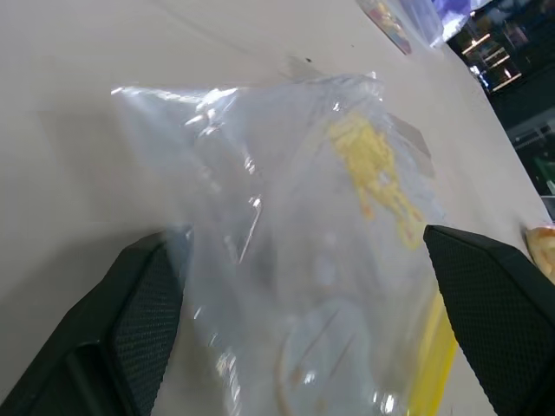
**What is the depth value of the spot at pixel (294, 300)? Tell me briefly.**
The spot at pixel (294, 300) lies at roughly 0.126 metres from the camera.

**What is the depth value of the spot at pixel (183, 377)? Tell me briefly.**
The spot at pixel (183, 377) lies at roughly 0.089 metres from the camera.

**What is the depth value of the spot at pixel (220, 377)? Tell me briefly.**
The spot at pixel (220, 377) lies at roughly 0.096 metres from the camera.

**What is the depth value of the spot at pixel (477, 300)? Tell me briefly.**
The spot at pixel (477, 300) lies at roughly 0.077 metres from the camera.

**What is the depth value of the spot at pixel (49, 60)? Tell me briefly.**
The spot at pixel (49, 60) lies at roughly 0.102 metres from the camera.

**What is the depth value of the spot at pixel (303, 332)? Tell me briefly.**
The spot at pixel (303, 332) lies at roughly 0.124 metres from the camera.

